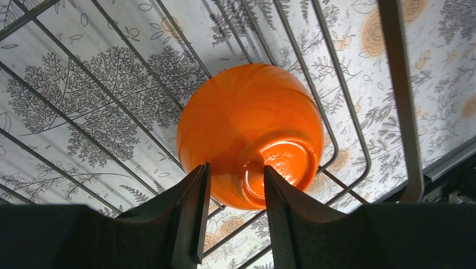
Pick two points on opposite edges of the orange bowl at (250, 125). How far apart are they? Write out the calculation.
Real span ≈ 10.2 cm
Edges: (183, 167), (315, 107)
Span in pixels = √((315 - 183)² + (167 - 107)²) = 145 px
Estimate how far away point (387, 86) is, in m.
0.264
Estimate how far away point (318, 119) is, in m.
0.167
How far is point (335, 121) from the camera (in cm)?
26.0
